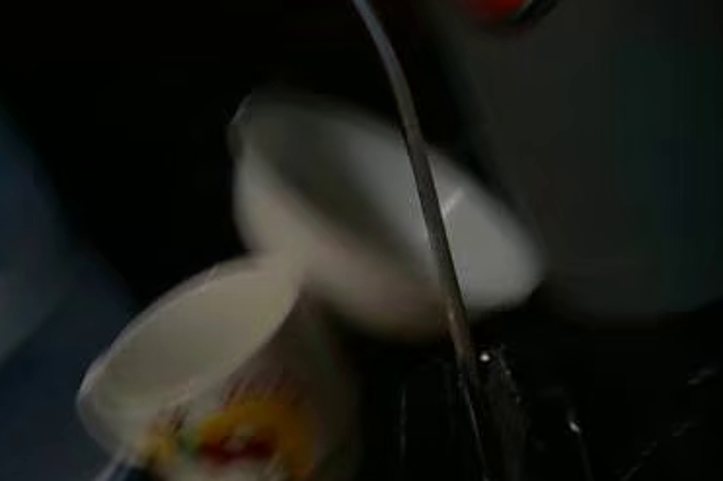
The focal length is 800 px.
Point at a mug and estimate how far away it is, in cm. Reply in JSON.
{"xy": [223, 392], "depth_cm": 28.7}
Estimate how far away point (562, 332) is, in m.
0.361
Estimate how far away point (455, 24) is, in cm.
31.2
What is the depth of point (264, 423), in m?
0.299
